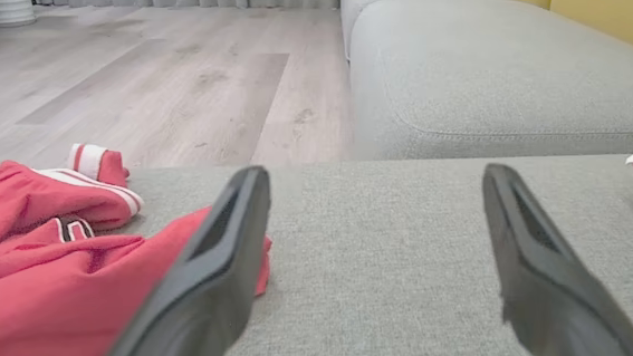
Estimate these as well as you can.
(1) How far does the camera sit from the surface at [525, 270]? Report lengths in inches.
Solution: 3.2 in
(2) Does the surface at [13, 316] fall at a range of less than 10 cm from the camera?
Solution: No
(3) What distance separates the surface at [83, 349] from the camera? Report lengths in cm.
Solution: 25.8 cm
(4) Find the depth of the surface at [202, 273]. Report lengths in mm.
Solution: 74 mm
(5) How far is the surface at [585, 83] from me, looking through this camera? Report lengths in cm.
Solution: 73.1 cm
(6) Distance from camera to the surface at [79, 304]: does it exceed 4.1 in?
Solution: Yes
